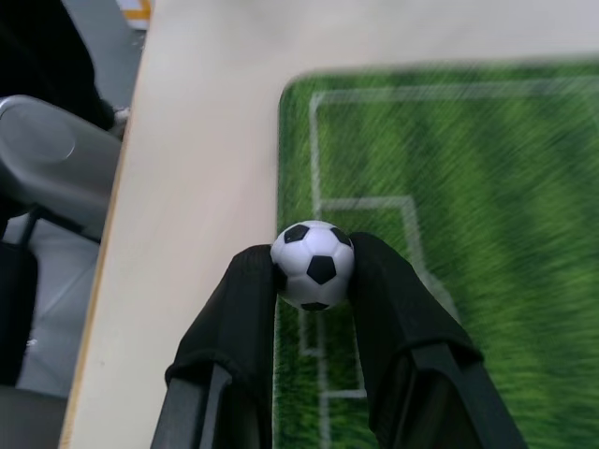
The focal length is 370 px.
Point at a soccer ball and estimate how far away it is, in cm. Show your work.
Position in the image: (313, 265)
Edges: (309, 222), (316, 310)
Span in the image = √((316 − 309)² + (310 − 222)²) = 88 px
Real span ≈ 2.1 cm
Depth = focal length × real span ÷ span in the image = 370 × 2.1 ÷ 88 = 8.8 cm
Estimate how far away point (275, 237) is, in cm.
12.1
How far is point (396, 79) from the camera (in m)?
0.146
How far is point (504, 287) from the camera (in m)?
0.111
